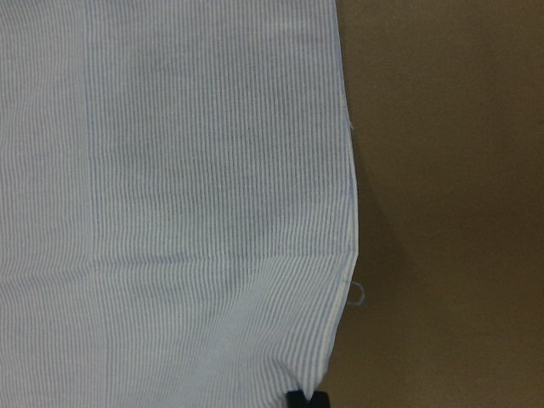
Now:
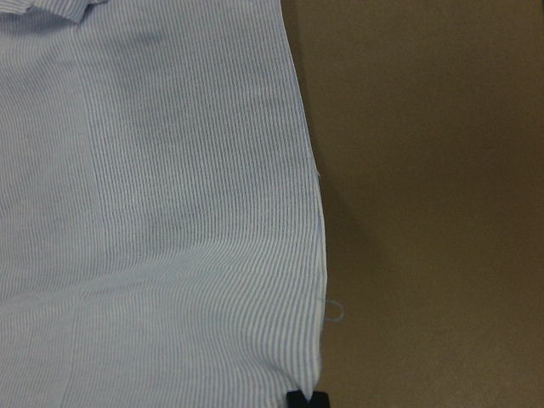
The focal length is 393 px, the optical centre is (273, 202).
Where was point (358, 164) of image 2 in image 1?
[399, 118]
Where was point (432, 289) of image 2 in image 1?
[475, 269]
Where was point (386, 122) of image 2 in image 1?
[435, 72]
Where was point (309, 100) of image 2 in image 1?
[348, 40]
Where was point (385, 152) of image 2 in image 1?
[432, 106]
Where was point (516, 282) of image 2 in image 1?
out of view
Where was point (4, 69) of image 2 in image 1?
out of view
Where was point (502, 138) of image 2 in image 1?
out of view
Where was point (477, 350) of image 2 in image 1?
[522, 344]
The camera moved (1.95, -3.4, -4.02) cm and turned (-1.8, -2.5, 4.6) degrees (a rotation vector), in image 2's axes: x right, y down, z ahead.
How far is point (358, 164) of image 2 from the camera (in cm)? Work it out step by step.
In image 1: (399, 118)
Lens distortion: small
Without the rotation = (399, 118) rotated by (1.8, 2.5, -4.6) degrees = (411, 93)
Disparity in y = 93 − 164 = -71 px
Pixels from centre = 93 − 202 = -109 px
Depth = (focal length × move down − pixels from centre × move ahead) / disparity = (393 × (-3.4) − (-109) × (-4.02)) / (-71) = (-1336.2 − 438.18) / (-71) = -1774.38 / (-71) = 25.0 cm
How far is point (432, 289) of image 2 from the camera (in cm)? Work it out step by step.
In image 1: (475, 269)
Lens distortion: small
Without the rotation = (475, 269) rotated by (1.8, 2.5, -4.6) degrees = (501, 240)
Disparity in x = 501 − 432 = 69 px
Pixels from centre = 501 − 273 = 228 px
Depth = (focal length × move right − pixels from centre × move ahead) / disparity = (393 × 1.95 − 228 × (-4.02)) / 69 = (766.35 − (-916.56)) / 69 = 1682.91 / 69 = 24.4 cm
